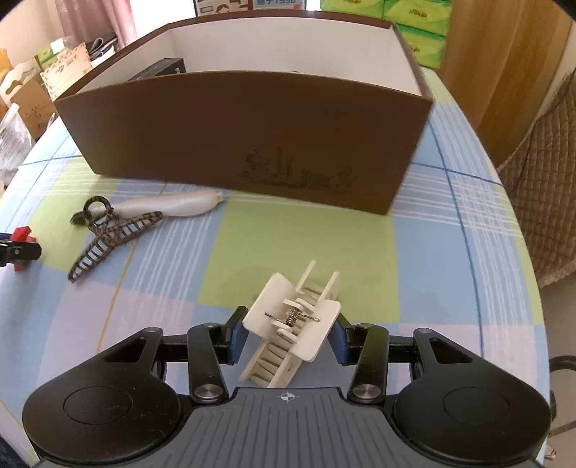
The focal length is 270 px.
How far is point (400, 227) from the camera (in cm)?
21.8
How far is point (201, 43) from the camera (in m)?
0.31
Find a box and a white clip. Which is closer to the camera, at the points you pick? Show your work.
Box: at (319, 116), depth: about 15.5 cm
White clip: at (292, 320), depth: about 12.5 cm
Compare the depths: 12.5 < 15.5
Closer to the camera: white clip
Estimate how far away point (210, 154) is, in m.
0.21
